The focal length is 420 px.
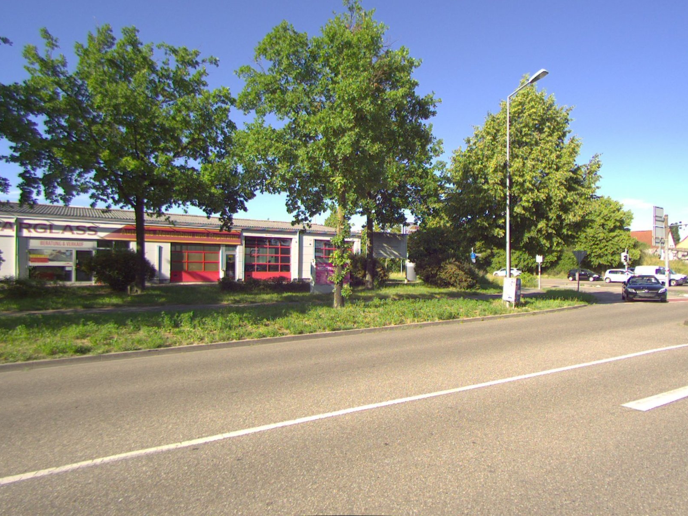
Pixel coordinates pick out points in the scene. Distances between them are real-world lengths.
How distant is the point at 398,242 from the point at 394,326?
16711 mm

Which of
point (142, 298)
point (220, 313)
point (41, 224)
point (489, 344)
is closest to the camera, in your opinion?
point (489, 344)

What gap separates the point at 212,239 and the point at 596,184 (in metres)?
24.2

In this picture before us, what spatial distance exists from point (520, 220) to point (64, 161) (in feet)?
61.5

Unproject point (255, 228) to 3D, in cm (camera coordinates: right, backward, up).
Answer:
(-680, -3264, 213)

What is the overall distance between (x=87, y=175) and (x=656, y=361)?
18305 millimetres

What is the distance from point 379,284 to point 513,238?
27.7 ft

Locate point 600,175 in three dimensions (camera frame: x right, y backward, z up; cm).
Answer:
(1041, -1704, 320)

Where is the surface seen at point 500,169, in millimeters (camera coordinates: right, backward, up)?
(6668, -17912, 3597)

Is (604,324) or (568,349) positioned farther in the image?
(604,324)

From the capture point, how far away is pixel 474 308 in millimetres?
15081

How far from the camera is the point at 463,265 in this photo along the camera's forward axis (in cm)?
2686

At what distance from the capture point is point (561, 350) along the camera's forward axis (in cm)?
797

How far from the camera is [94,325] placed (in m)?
9.79

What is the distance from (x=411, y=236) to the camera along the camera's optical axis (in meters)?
34.4

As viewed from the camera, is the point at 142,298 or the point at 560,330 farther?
the point at 142,298

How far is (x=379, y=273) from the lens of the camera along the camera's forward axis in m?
24.9

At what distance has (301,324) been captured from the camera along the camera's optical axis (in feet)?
35.6

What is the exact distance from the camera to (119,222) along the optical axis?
27706 millimetres

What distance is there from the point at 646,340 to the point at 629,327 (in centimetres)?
243

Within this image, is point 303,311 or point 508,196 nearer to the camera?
point 303,311

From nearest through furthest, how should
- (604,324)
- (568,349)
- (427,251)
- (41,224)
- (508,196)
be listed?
(568,349) < (604,324) < (508,196) < (41,224) < (427,251)

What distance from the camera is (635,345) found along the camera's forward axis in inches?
337
